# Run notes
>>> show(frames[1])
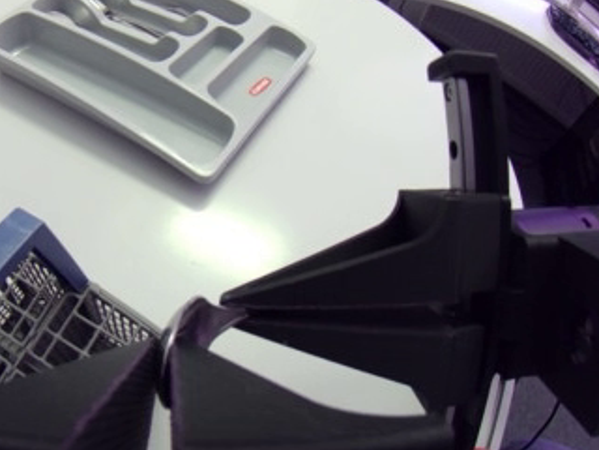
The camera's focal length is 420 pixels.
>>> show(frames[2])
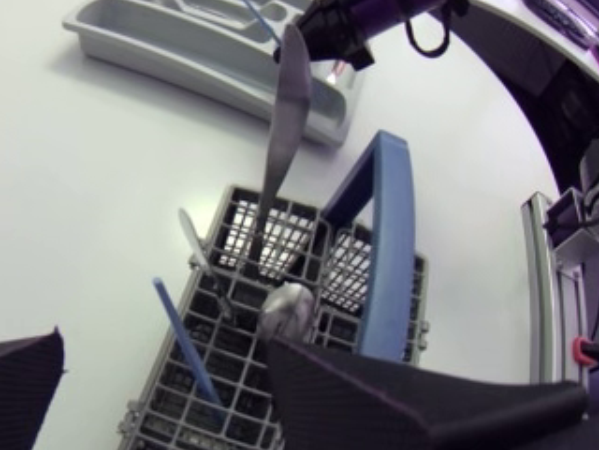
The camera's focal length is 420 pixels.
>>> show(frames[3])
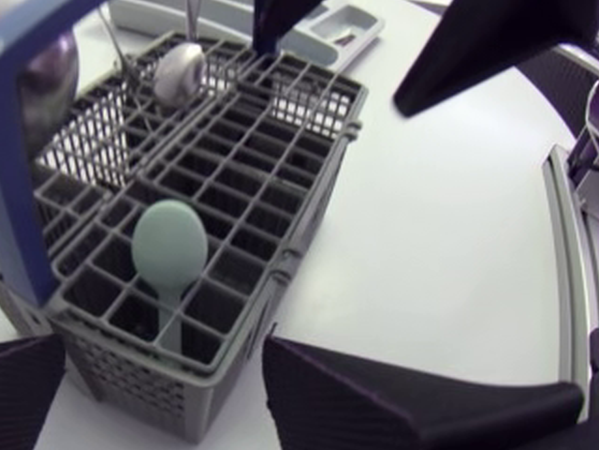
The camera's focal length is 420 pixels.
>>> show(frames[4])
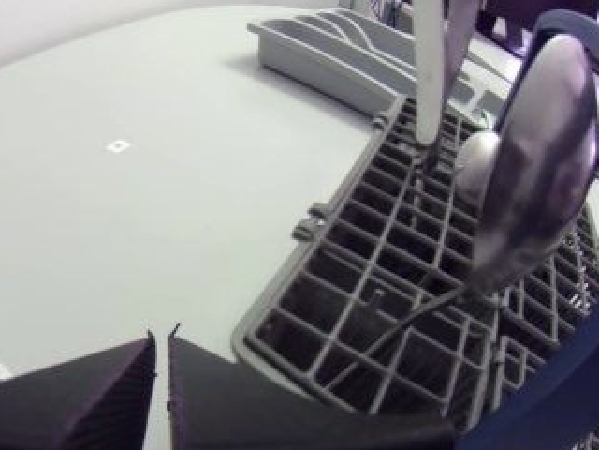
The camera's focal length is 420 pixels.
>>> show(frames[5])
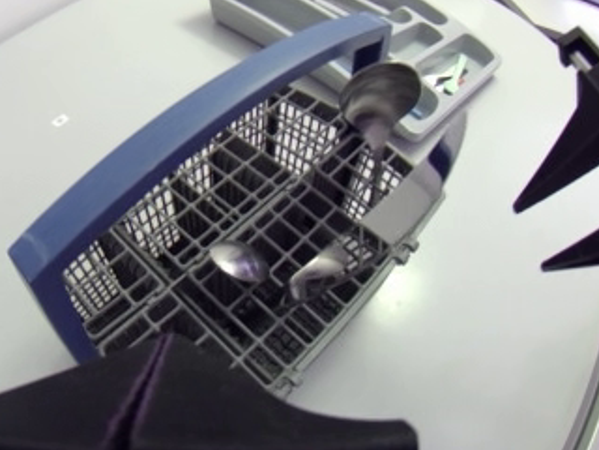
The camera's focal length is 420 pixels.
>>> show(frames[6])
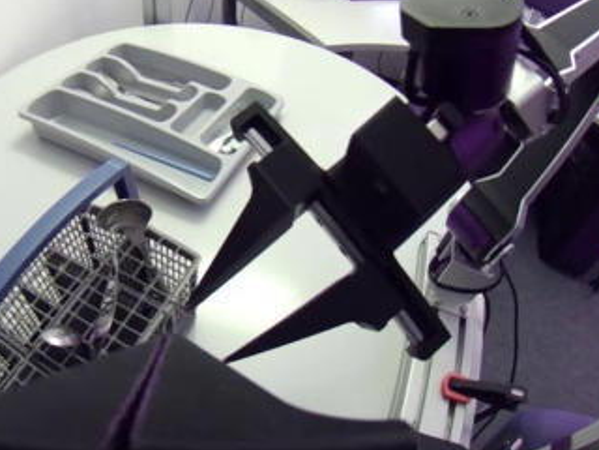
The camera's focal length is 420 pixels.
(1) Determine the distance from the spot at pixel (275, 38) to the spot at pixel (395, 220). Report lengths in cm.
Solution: 88.0 cm.
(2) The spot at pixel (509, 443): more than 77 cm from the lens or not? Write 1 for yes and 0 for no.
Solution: 0
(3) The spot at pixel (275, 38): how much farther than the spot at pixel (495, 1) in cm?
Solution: 79.9 cm.
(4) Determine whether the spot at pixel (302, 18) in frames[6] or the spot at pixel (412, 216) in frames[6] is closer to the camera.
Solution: The spot at pixel (412, 216) in frames[6].
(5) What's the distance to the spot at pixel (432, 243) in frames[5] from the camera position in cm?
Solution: 38.7 cm.
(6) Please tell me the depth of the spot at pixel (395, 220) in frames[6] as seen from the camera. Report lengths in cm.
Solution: 19.4 cm.
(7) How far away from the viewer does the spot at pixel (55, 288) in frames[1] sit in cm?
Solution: 21.9 cm.
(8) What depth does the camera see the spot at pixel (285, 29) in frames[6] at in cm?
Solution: 112.6 cm.
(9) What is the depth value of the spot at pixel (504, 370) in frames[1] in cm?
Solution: 12.8 cm.
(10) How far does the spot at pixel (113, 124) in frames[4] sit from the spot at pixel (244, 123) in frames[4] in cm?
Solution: 13.2 cm.
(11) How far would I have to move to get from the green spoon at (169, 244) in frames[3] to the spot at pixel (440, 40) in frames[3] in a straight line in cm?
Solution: 10.1 cm.
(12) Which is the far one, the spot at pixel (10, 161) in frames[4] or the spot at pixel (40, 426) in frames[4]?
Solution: The spot at pixel (10, 161) in frames[4].
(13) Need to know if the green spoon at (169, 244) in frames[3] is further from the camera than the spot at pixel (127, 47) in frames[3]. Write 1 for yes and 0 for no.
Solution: 0
